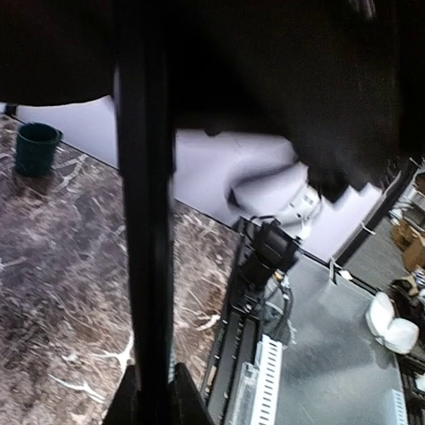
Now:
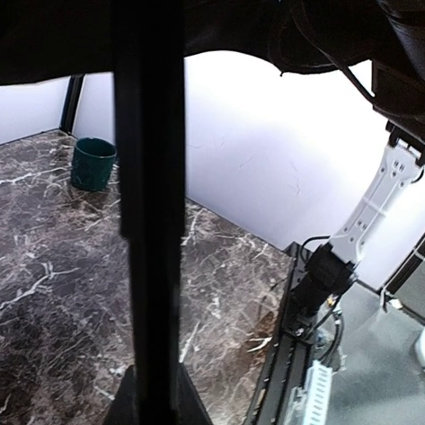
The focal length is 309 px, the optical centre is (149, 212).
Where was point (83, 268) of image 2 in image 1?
[30, 257]
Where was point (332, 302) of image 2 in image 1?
[280, 277]
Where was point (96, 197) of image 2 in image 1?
[40, 182]
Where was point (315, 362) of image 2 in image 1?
[265, 337]
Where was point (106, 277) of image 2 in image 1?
[53, 265]
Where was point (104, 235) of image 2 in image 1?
[50, 222]
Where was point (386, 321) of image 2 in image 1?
[336, 292]
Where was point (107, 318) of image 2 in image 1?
[56, 306]
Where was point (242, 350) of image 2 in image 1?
[191, 329]
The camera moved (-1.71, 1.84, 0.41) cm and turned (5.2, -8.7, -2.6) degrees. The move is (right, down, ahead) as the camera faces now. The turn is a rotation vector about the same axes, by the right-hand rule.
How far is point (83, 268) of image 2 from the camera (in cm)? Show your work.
Match in image 1: (30, 257)
Lens distortion: too large to triangulate
Estimated depth ≈ 45.6 cm
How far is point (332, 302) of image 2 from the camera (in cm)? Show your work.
Match in image 1: (280, 277)
Lens distortion: too large to triangulate
Estimated depth ≈ 52.5 cm
